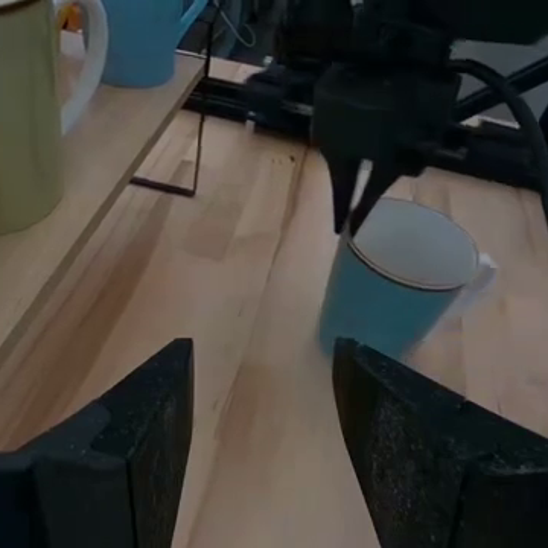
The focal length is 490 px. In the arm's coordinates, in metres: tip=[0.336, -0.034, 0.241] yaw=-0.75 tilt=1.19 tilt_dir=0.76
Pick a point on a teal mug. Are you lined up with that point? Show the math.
Teal mug: pixel (391, 289)
Spot straight below the gripper: below the image
Gap right in the image: about 0.117 m
Gap up in the image: about 0.168 m
Image right, in the arm's axes = (cos(yaw), sin(yaw)) = (cos(-0.75), sin(-0.75)) = (0.732, -0.682)
Image up, in the arm's axes = (-sin(yaw), cos(yaw)) = (0.682, 0.732)
Move = gap right * image right + gap up * image up = 0.117 * (0.732, -0.682) + 0.168 * (0.682, 0.732) = (0.200, 0.043) m
Goal = tip + move = (0.336, -0.034) + (0.200, 0.043) = (0.536, 0.009) m
Distance to move = sqrt(0.200^2 + 0.043^2) = 0.205 m
Lined up (within 0.02 m)? 0.205 >= 0.02, so no
